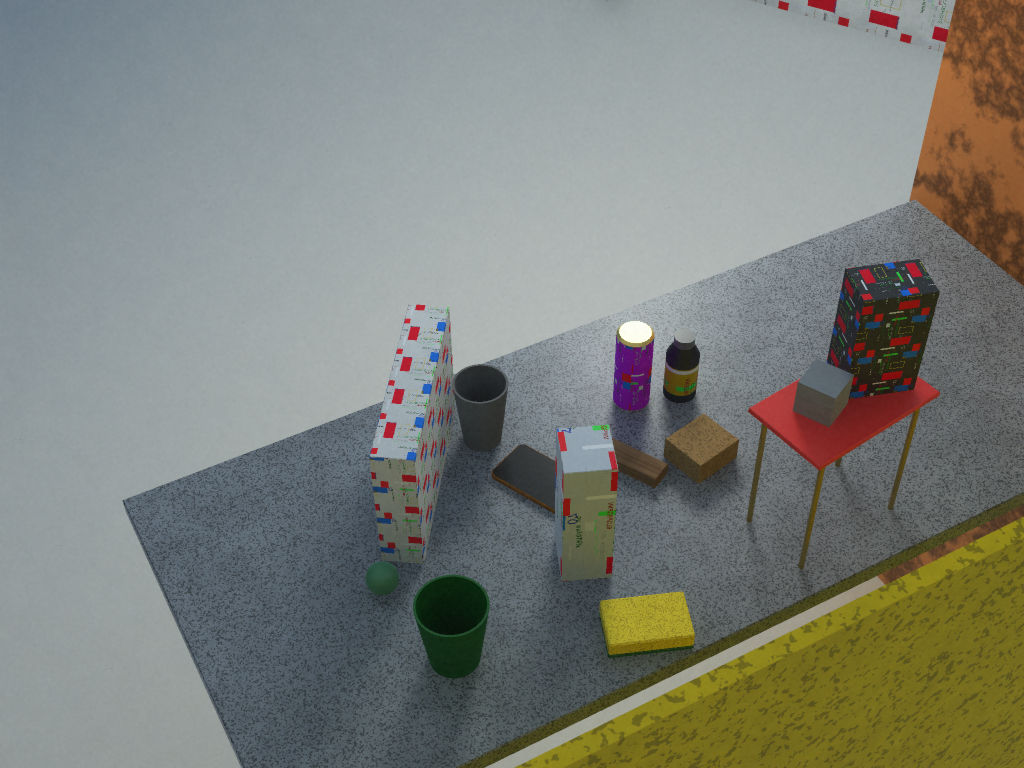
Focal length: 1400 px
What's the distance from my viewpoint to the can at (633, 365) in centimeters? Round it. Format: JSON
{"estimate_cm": 195}
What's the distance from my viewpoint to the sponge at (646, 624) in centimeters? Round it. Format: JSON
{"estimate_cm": 172}
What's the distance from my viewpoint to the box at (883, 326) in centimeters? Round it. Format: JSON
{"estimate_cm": 164}
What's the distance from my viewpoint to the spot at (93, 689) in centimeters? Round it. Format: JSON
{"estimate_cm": 273}
